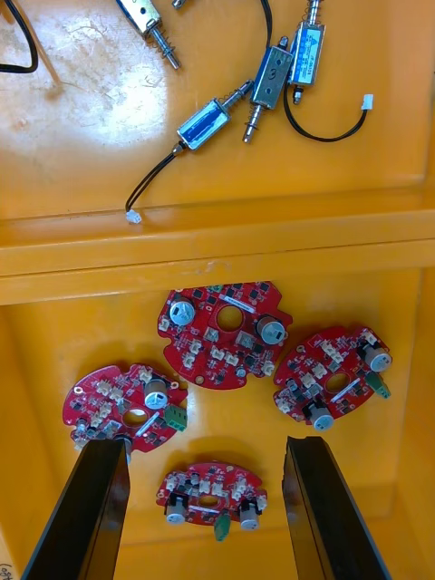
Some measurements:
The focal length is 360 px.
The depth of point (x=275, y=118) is 0.22 m.
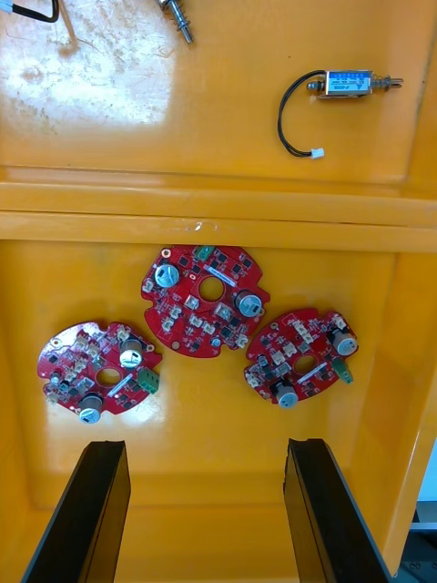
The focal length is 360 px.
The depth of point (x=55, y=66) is 0.22 m.
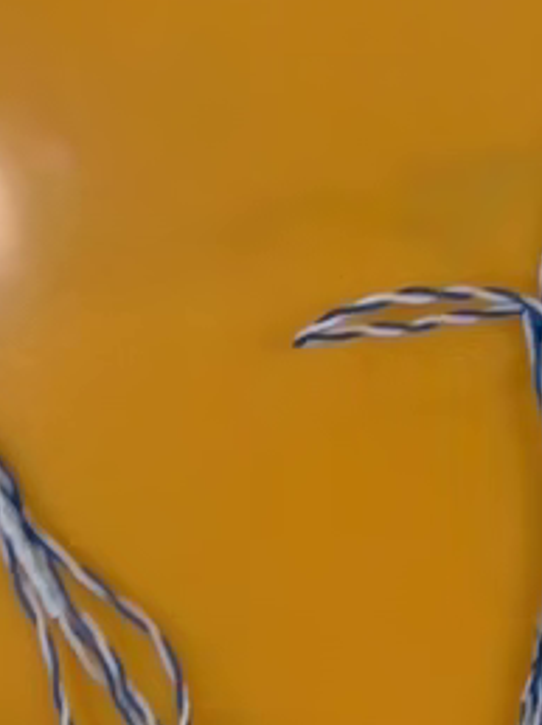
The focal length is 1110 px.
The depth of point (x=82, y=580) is 0.20 m.
